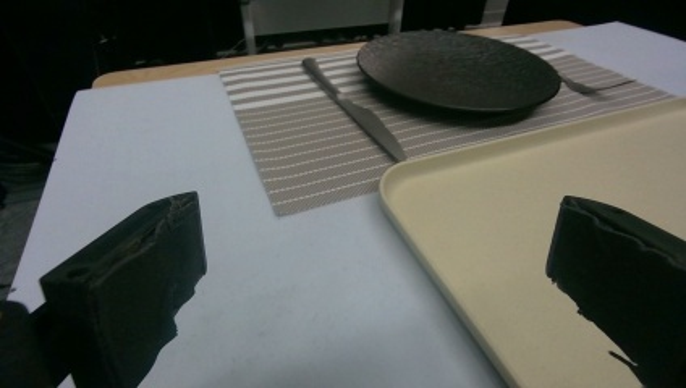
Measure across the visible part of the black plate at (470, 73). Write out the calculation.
True size ~ 20.3 cm
Edges: (358, 55), (559, 87)
Size in the image = sqrt((559 - 358)**2 + (87 - 55)**2) = 204 px
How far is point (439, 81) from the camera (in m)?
0.370
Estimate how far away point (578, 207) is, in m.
0.079
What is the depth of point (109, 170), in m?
0.260
